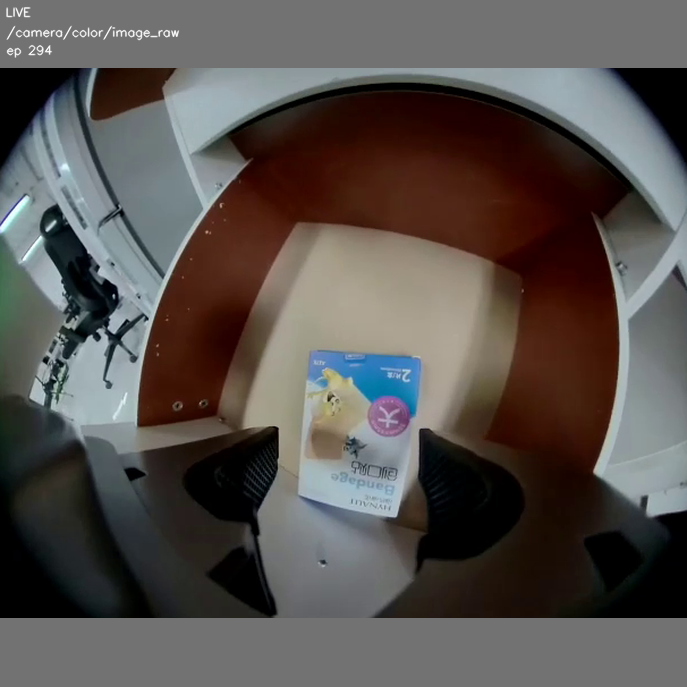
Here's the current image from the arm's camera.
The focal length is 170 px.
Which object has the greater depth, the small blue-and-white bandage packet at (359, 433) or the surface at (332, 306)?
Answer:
The surface at (332, 306) is deeper.
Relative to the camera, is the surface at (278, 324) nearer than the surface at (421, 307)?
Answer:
No
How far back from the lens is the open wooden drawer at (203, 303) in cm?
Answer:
Approximately 14.0 centimetres.
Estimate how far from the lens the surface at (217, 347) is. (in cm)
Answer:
Somewhere near 17.0 centimetres.
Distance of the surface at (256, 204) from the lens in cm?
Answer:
Roughly 14.7 centimetres from the viewpoint.
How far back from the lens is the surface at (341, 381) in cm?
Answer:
The camera is 14.3 centimetres from the surface at (341, 381).
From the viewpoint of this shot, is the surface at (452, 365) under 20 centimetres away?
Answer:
Yes
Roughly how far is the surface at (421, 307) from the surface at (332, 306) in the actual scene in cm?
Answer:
That's roughly 8.9 centimetres.
